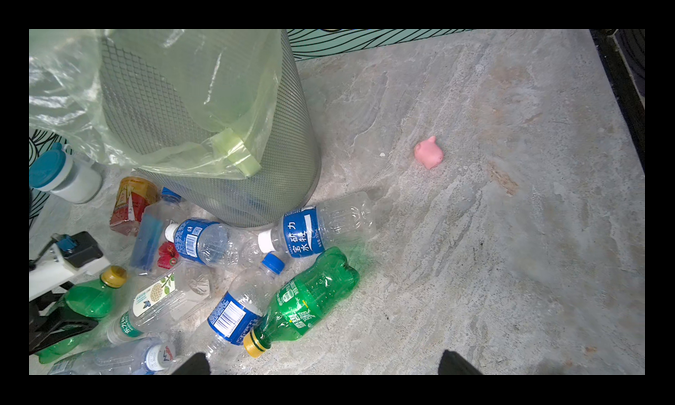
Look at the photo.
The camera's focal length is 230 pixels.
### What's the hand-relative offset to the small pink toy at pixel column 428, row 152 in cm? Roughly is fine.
16 centimeters to the right, 3 centimeters up, 29 centimeters forward

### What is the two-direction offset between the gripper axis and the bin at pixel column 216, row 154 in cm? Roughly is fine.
9 centimeters to the left, 5 centimeters up

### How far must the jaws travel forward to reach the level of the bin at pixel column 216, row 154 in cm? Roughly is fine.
16 centimeters

